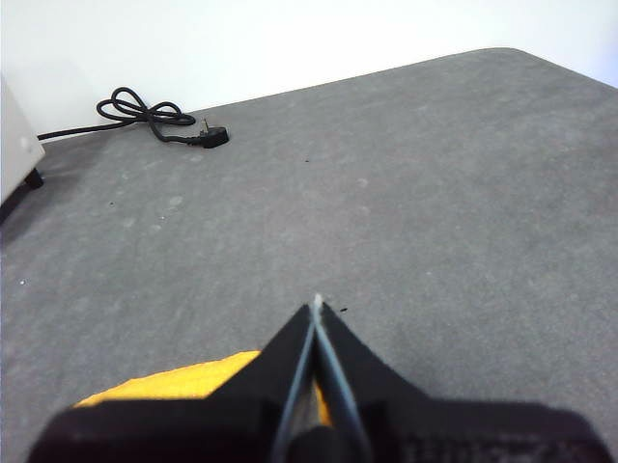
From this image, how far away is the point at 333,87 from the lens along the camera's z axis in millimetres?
686

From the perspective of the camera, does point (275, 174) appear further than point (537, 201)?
Yes

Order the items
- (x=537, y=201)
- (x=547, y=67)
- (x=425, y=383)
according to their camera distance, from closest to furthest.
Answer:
(x=425, y=383) → (x=537, y=201) → (x=547, y=67)

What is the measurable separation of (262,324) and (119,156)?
419 millimetres

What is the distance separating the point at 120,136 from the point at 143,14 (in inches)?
7.02

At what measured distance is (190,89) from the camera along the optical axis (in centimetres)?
69.2

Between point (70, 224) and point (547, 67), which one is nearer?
point (70, 224)

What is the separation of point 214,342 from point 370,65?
0.564 m

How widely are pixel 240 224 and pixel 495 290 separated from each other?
0.226 metres

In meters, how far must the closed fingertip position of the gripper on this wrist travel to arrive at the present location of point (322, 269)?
0.194

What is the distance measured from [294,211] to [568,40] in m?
0.611

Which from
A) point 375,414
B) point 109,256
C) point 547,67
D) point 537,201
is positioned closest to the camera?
point 375,414

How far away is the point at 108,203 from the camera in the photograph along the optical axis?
19.10 inches

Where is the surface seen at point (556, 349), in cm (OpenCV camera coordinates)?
(13.1, 6.5, 23.9)

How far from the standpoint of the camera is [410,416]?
2.18 inches

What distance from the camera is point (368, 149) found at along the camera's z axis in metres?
0.482

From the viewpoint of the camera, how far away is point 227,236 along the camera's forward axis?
38.9 centimetres

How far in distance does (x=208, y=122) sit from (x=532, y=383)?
56.3cm

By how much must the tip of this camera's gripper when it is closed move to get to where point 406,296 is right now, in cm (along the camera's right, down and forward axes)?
(6.0, 1.8, 15.6)

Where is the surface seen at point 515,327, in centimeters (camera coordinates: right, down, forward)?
(11.6, 5.7, 25.5)

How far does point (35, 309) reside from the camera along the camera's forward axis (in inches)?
13.72

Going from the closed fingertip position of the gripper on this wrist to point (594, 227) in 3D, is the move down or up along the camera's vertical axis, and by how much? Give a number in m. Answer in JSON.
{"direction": "up", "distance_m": 0.028}

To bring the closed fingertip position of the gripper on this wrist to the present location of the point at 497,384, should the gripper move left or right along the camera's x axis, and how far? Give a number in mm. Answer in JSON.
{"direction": "right", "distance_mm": 94}

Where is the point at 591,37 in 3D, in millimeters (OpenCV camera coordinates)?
(451, -318, 715)

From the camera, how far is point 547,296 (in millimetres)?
270

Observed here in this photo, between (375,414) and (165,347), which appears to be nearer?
(375,414)

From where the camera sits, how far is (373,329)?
272 millimetres
